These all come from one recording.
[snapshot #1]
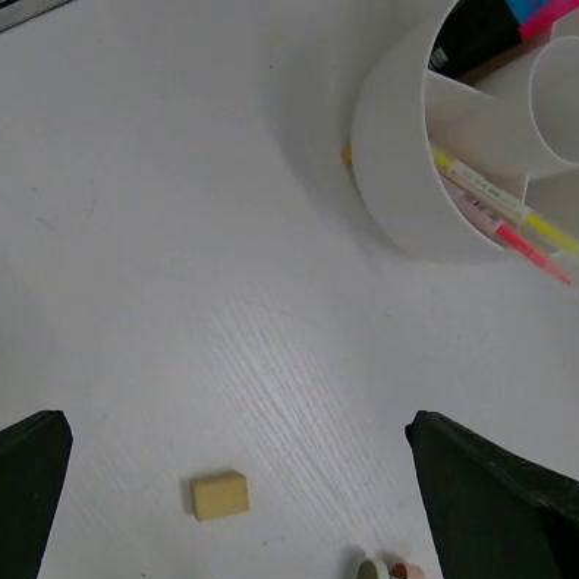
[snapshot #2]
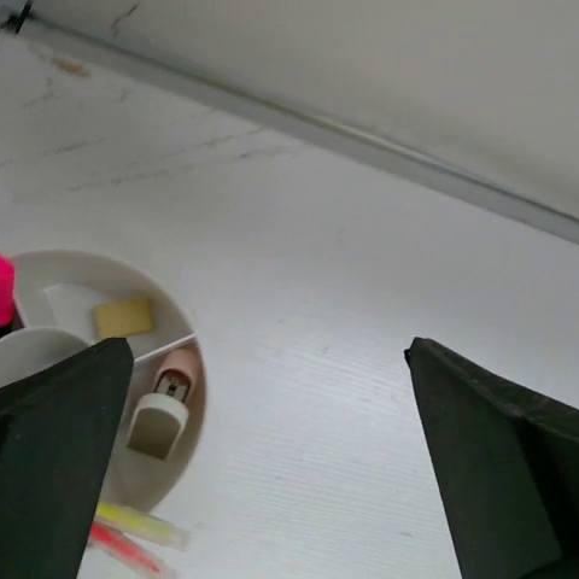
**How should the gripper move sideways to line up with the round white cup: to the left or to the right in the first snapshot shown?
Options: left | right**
right

